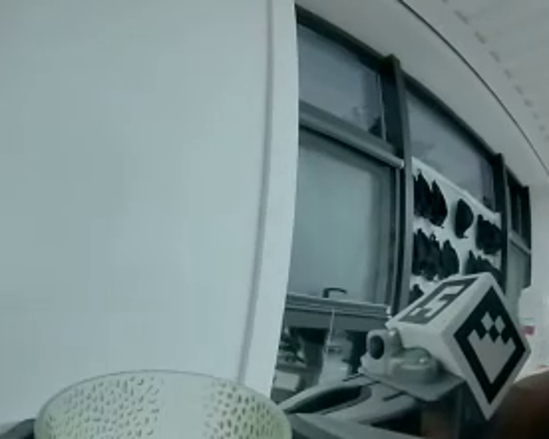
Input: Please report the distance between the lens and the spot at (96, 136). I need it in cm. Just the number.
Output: 59.7
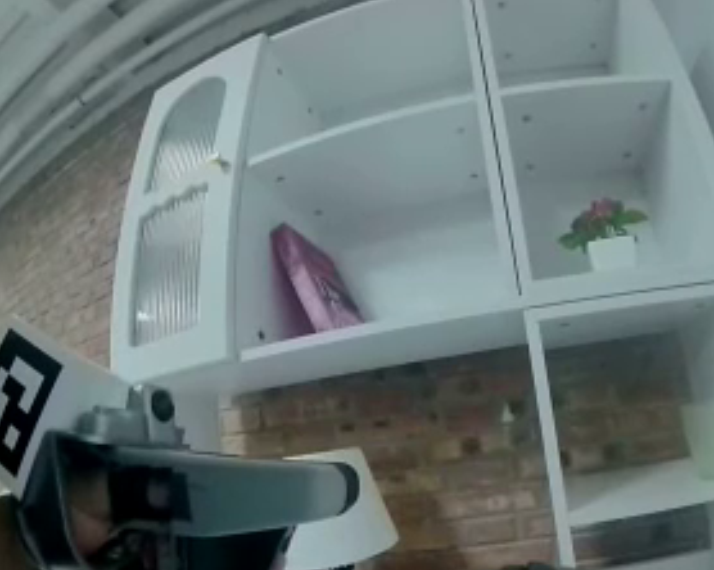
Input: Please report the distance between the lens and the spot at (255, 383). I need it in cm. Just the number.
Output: 76.3
